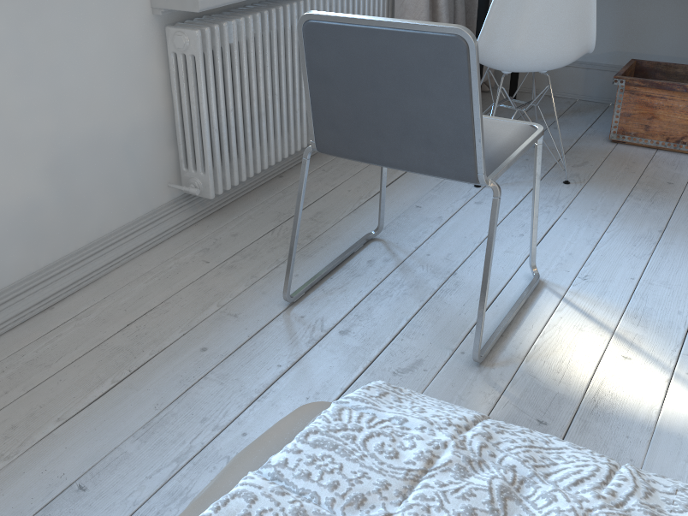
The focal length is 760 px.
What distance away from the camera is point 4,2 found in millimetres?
1795

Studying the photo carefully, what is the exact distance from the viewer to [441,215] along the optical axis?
2.60 meters

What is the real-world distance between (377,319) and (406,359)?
191 millimetres

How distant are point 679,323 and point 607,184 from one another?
3.11 ft

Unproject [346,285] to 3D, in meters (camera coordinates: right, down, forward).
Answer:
(0.01, 0.08, 2.18)

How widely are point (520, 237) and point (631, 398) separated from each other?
2.67 ft

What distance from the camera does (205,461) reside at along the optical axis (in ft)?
5.09

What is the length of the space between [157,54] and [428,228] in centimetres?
102

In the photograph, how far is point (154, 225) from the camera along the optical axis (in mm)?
2416

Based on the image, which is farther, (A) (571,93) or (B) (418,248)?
(A) (571,93)

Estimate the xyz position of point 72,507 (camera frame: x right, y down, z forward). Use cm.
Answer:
(-52, 48, 144)

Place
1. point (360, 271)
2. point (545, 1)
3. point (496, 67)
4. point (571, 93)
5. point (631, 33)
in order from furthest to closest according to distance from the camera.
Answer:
point (571, 93) → point (631, 33) → point (496, 67) → point (545, 1) → point (360, 271)

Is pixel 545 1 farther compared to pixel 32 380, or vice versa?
pixel 545 1

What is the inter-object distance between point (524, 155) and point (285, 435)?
2484 mm

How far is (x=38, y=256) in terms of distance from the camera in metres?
2.07

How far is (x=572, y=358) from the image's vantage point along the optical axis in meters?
1.87

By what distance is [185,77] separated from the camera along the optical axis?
2.31 m

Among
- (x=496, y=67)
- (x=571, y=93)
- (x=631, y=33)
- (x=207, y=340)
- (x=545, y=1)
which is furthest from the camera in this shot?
(x=571, y=93)

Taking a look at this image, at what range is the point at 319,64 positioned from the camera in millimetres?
1721

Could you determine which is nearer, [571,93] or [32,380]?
[32,380]

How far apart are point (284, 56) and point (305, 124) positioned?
0.30 m

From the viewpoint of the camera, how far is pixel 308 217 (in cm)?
259

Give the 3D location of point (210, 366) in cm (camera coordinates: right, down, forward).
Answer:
(-32, 26, 184)
